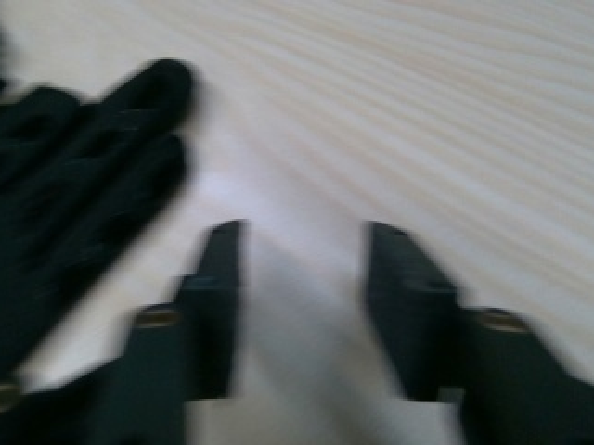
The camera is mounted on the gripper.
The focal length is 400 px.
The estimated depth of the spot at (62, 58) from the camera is 16 centimeters.
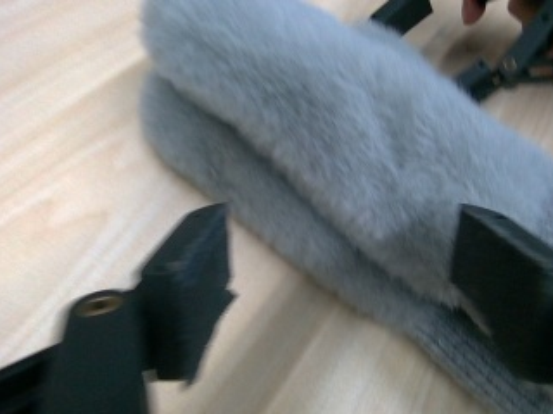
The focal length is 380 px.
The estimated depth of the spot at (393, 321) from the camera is 16 centimeters.
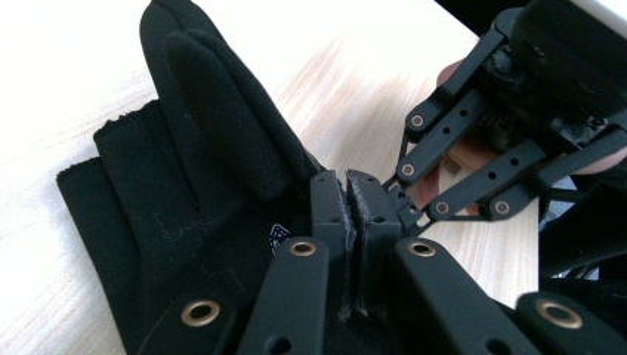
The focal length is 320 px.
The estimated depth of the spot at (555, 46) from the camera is 11 centimeters.
